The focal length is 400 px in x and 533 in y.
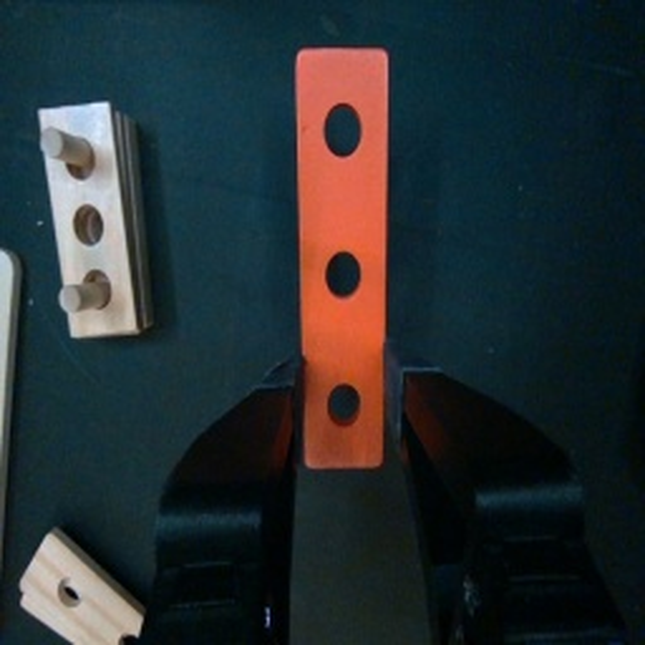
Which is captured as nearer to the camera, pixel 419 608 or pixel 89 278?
pixel 89 278

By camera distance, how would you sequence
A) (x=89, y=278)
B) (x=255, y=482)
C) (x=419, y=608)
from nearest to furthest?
1. (x=255, y=482)
2. (x=89, y=278)
3. (x=419, y=608)

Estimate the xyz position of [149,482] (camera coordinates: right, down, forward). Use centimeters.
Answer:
(-8.1, 5.6, 18.2)

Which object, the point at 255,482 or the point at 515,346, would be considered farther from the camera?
the point at 515,346

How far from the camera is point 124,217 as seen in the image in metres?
0.15

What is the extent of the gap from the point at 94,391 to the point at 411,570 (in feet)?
0.52

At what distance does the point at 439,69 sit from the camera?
160 mm

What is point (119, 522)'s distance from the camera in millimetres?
185

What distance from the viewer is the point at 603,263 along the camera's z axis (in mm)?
165

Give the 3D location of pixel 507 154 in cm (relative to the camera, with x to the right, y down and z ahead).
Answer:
(7.6, -5.1, 16.2)

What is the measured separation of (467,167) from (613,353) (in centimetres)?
8.8

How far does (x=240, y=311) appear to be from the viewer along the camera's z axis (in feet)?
0.56

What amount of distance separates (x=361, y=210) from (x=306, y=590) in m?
0.14

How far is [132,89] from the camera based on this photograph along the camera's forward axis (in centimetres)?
16.3

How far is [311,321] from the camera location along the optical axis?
0.428ft

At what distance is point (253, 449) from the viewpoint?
0.08 metres

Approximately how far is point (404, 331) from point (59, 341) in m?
0.15

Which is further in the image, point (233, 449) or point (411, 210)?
point (411, 210)

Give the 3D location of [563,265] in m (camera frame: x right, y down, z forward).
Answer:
(0.101, -0.017, 0.166)

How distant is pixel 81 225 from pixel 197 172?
0.158 ft

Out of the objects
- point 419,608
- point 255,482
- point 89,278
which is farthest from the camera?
point 419,608

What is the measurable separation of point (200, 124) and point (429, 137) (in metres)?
0.10

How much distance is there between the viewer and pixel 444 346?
0.17m
